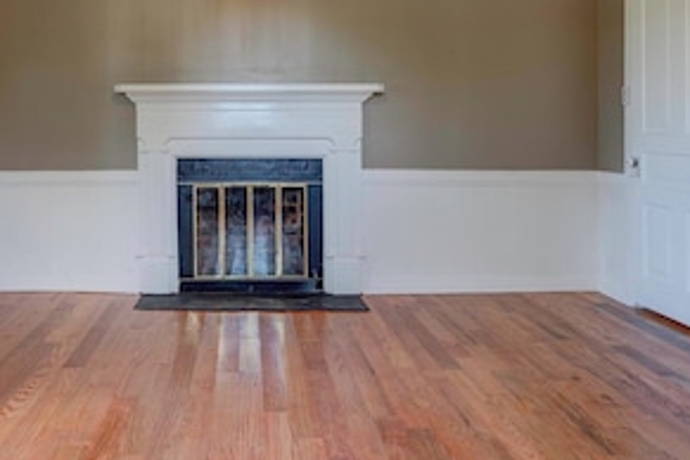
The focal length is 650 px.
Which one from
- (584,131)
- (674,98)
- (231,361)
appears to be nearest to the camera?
(231,361)

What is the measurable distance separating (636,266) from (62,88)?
12.4 feet

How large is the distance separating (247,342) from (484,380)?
1.15m

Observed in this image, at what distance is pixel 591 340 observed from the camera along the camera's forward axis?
146 inches

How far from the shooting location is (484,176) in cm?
450

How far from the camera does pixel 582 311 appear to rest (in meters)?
4.22

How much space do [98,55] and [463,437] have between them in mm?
3123

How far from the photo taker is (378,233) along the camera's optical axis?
4448 millimetres

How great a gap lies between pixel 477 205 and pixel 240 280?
5.41 feet

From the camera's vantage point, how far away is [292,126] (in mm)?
4179

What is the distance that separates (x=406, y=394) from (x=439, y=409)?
0.56 ft

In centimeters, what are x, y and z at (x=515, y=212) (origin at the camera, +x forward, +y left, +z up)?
(458, -109, 15)

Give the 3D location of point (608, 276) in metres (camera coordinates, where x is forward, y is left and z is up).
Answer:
(4.61, -1.65, -0.26)

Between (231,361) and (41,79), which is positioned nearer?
(231,361)

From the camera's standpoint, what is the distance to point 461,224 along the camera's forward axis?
4.54 meters

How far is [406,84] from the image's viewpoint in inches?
170

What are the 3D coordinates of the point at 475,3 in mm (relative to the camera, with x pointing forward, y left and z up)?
(4305, -840, 1508)

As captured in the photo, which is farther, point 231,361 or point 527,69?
point 527,69

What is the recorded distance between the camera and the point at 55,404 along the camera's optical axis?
260 centimetres

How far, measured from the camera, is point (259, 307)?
403 centimetres

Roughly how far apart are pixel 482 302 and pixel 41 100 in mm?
3132

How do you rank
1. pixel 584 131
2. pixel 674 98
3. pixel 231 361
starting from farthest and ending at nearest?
1. pixel 584 131
2. pixel 674 98
3. pixel 231 361
